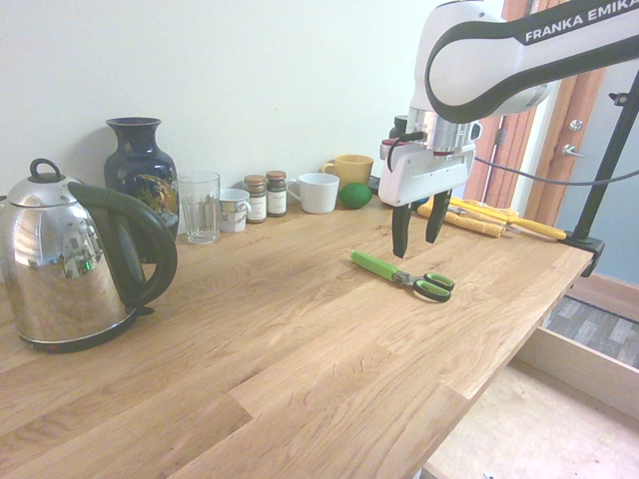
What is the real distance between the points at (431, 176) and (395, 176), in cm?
7.9
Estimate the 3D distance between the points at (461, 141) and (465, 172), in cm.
10.6
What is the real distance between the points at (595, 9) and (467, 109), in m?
0.125
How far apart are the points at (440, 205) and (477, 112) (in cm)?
25.2
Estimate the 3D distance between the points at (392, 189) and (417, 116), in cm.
10.9
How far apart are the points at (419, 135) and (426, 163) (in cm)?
4.2
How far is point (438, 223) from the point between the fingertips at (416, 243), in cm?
5.2
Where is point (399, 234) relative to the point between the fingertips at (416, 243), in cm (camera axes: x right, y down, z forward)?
-3.9, -1.6, -4.7
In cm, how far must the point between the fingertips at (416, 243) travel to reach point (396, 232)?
6.4
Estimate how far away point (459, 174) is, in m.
0.627
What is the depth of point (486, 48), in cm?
37.4
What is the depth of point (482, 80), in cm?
38.2
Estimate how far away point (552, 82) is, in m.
0.452
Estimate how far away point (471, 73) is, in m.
0.385
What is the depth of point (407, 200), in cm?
55.5
